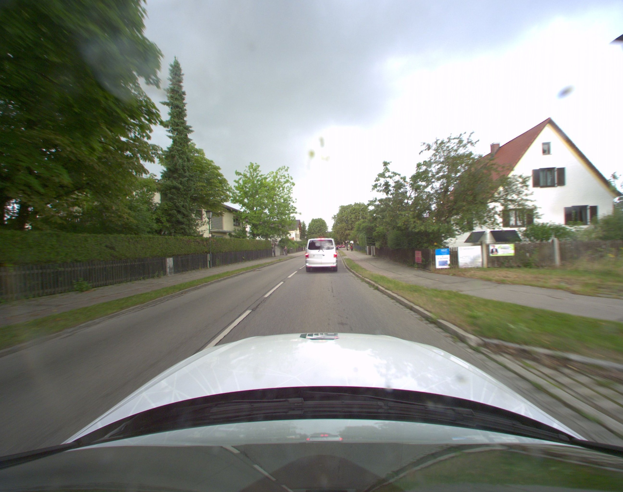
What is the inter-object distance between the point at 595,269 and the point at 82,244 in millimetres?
18197

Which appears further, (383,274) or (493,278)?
(383,274)

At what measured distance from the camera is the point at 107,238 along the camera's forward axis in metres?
9.68

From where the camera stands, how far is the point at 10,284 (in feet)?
22.3

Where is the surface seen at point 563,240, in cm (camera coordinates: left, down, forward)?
(-1093, -18, 1031)

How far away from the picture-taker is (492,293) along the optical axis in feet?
19.9

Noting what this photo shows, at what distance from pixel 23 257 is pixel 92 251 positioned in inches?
77.1

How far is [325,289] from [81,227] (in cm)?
1168

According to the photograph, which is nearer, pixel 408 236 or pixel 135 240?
pixel 135 240

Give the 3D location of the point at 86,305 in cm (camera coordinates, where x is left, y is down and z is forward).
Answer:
(645, 170, 657)

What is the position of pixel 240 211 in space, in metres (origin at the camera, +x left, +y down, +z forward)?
(10.42, -4.49, 32.19)

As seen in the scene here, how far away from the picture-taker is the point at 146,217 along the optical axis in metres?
13.4

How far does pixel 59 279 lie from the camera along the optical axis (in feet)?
26.3

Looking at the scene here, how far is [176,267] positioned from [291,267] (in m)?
7.54

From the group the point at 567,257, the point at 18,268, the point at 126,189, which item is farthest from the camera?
the point at 567,257

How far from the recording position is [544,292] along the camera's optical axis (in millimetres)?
5933

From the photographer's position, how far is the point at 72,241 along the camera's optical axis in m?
8.40

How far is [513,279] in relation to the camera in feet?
24.8

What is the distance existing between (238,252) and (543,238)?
2087 cm

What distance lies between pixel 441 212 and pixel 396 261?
5874 mm

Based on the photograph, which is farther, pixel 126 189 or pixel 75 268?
pixel 126 189

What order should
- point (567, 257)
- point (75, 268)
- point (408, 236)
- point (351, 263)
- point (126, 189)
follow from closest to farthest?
point (75, 268)
point (126, 189)
point (567, 257)
point (408, 236)
point (351, 263)

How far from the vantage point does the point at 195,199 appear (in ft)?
65.9
